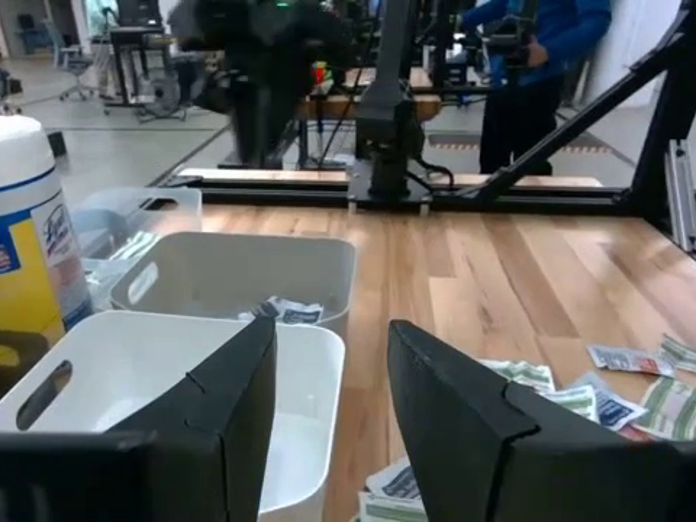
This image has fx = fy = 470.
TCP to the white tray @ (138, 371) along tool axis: 22 centimeters.
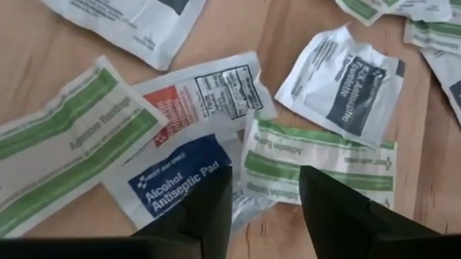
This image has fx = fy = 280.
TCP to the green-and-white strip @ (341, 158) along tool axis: 2 centimeters.
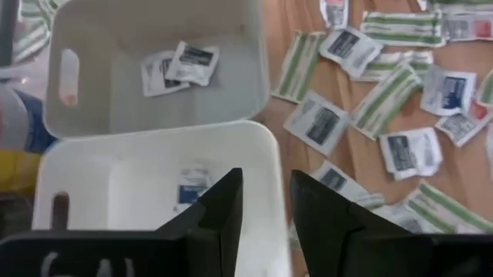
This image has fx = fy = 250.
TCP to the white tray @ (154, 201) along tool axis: 13 centimeters.
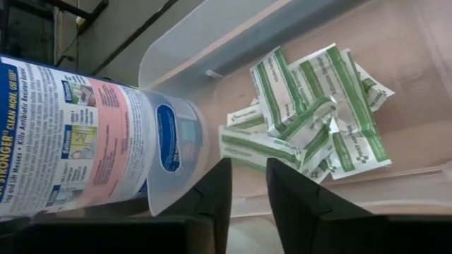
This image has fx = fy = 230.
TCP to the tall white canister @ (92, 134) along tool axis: 4 centimeters.
